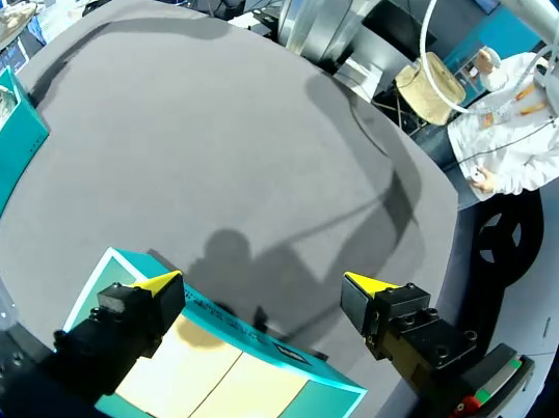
**Question:** Which of the point at column 161, row 369 and the point at column 384, row 256 is the camera farther from?
**Answer:** The point at column 384, row 256.

**Question:** Which of the point at column 422, row 191 and the point at column 303, row 257 is the camera farther from?
**Answer:** The point at column 422, row 191.

**Question:** Camera-to-point at column 433, row 299 range in inches? No need to be exact.
**Answer:** Around 17 inches.

**Question:** Estimate depth: the point at column 248, row 49. Give it in inches. No need to be exact.
**Answer:** Around 19 inches.

**Question:** please estimate depth for the point at column 452, row 274
Give it in inches. No need to be exact.
**Answer:** Around 19 inches.

